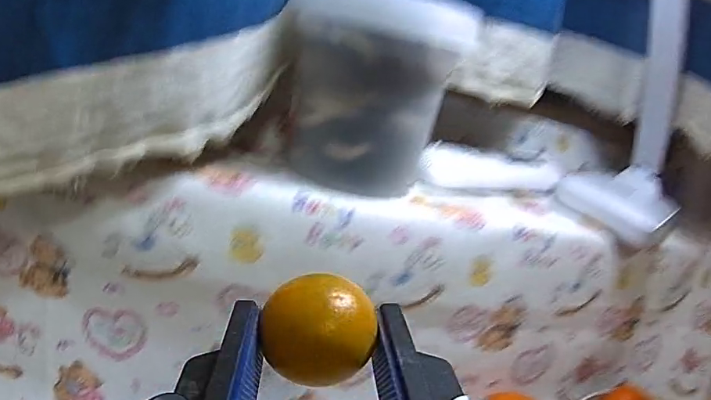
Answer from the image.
If the white desk lamp seen at [620, 201] and the small yellow-orange fruit seen at [321, 329] were towed in a line straight toward the camera, would the white desk lamp seen at [620, 201] be in front?
Answer:
no
Scanning upward from the bottom edge of the image, which of the small yellow-orange fruit seen at [321, 329] or the white desk lamp seen at [620, 201] do you hit last?
Answer:
the white desk lamp
To place a cup beside the white desk lamp seen at [620, 201] on the side away from the small yellow-orange fruit seen at [321, 329], should it go right or left of the white desk lamp seen at [620, 201] in the image?
Answer:
right
With left and right reversed by mistake, which of the small yellow-orange fruit seen at [321, 329] or the white desk lamp seen at [620, 201] would be picked as 'the one on the right'?
Answer:
the small yellow-orange fruit
If the camera faces along -z, as in OpenGL, which would have the smaller z coordinate, the white desk lamp seen at [620, 201] or the small yellow-orange fruit seen at [321, 329]?
Answer:
the white desk lamp
